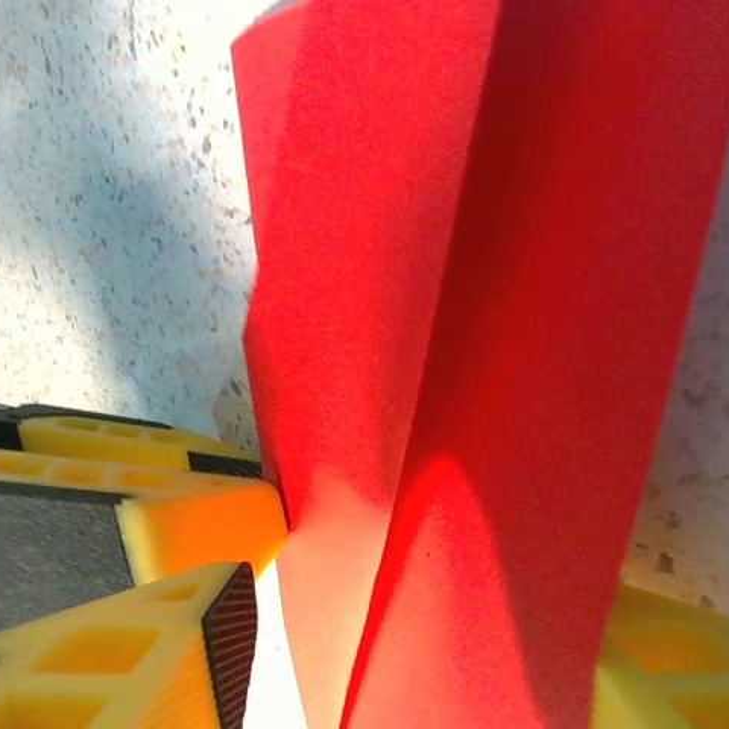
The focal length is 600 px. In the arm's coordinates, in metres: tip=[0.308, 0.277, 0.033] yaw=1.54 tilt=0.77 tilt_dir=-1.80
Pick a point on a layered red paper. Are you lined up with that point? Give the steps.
Layered red paper: pixel (485, 178)
Where the gripper would land, going straight down: (430, 555)
Error right in the image ≈ 0.006 m
Error up in the image ≈ 0.061 m
Image right, in the arm's axes = (cos(yaw), sin(yaw)) = (cos(1.54), sin(1.54)) = (0.031, 1.000)
Image up, in the arm's axes = (-sin(yaw), cos(yaw)) = (-1.000, 0.031)
Move = error right * image right + error up * image up = 0.006 * (0.031, 1.000) + 0.061 * (-1.000, 0.031) = (-0.061, 0.008) m
Target = tip + move = (0.308, 0.277) + (-0.061, 0.008) = (0.247, 0.285) m
Length of the move = sqrt((-0.061)^2 + 0.008^2) = 0.062 m
Lined up (within 0.02 m)? 0.062 >= 0.02, so no
